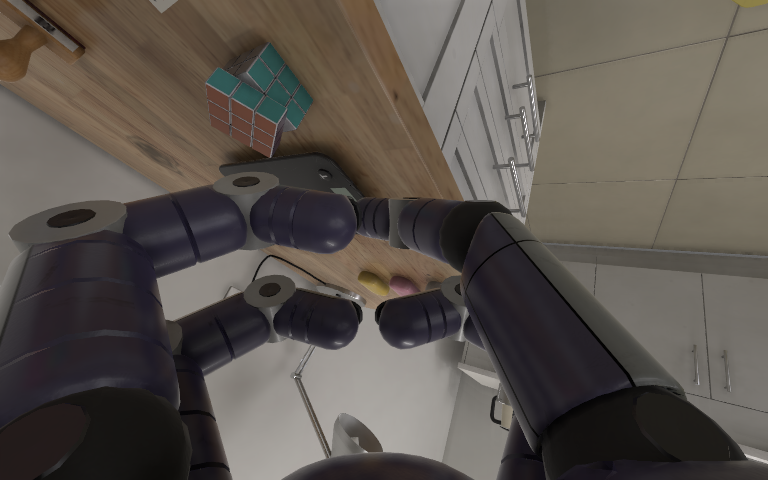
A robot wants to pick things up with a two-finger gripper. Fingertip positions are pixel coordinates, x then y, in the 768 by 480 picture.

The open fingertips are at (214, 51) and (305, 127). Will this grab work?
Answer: Yes

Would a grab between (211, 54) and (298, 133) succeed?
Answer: Yes

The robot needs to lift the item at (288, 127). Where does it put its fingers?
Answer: [[211, 61], [303, 134]]

